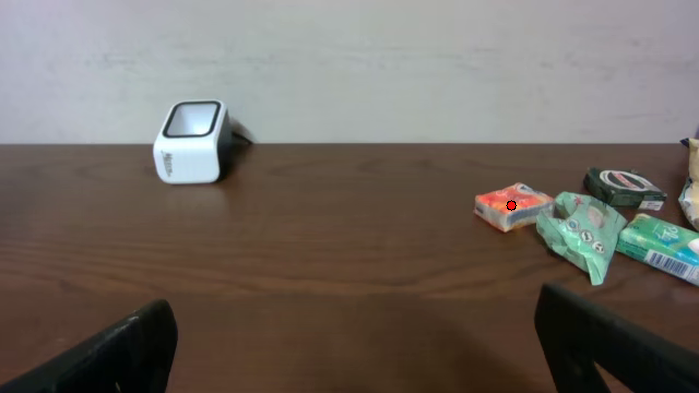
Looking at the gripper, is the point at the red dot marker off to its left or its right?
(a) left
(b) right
(b) right
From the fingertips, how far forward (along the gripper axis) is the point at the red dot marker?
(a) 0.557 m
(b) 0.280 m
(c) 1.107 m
(b) 0.280 m
